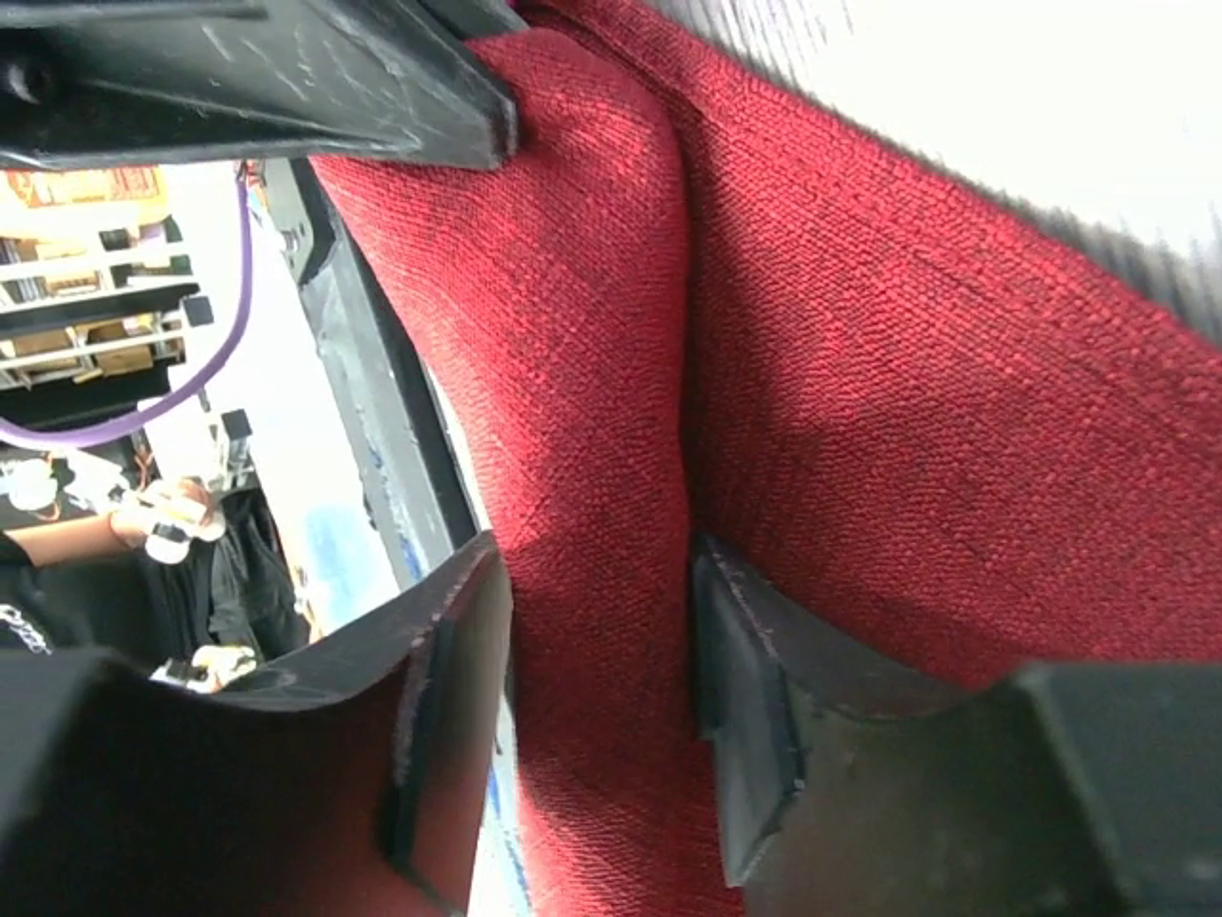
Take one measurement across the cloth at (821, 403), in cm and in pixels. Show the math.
True size ~ 8.6 cm
Edges: (485, 502), (1154, 307)
Size in pixels = sqrt((1154 - 485)**2 + (502 - 307)**2) = 697 px
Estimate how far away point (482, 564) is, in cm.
11.7
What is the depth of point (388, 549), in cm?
37.9
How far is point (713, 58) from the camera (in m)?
0.11
